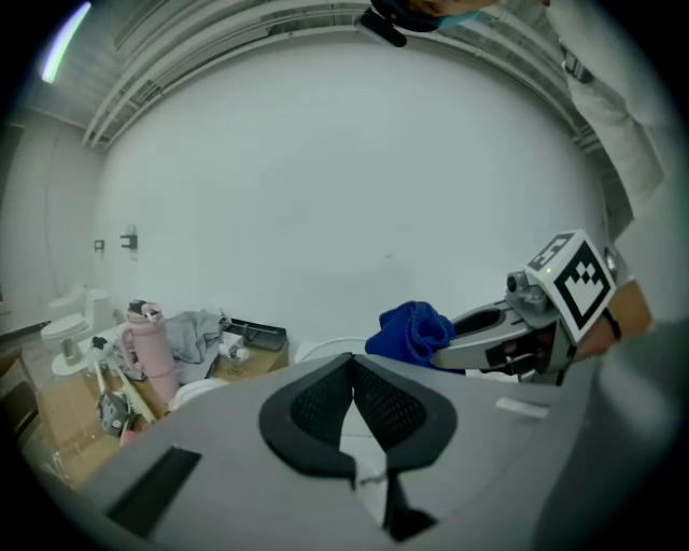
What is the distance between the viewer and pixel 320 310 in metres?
0.66

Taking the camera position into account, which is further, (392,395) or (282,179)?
(282,179)

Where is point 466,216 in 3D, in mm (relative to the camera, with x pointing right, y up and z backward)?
(525, 253, -594)

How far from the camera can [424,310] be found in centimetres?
15.5

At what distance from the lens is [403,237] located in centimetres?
61.8

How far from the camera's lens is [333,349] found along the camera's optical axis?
421 millimetres

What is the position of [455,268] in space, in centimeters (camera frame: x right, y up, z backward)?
(46.9, 2.6, -62.1)

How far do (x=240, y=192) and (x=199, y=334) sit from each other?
2.097 feet

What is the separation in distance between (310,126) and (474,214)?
0.84 m

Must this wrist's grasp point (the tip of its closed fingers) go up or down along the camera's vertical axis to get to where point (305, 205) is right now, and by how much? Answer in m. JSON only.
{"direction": "up", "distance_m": 0.338}

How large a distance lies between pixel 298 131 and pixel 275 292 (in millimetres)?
744

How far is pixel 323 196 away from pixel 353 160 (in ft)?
0.66

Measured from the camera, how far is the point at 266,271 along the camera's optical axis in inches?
25.90

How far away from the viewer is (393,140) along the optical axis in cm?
57.4

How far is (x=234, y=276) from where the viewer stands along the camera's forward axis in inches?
26.32

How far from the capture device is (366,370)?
0.282 ft

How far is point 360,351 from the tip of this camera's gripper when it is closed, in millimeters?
346

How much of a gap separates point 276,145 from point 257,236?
0.44 m

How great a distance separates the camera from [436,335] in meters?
0.15

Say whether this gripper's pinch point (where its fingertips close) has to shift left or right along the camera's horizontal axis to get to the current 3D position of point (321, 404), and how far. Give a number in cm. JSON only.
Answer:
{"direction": "left", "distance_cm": 2.1}

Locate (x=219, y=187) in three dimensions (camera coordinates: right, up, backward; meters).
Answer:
(-0.639, 0.436, -0.633)

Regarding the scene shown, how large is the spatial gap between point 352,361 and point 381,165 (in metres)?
0.72

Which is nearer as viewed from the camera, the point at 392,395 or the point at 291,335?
the point at 392,395

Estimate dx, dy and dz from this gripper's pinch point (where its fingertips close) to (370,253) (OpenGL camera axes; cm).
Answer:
(8.8, 13.6, -52.0)
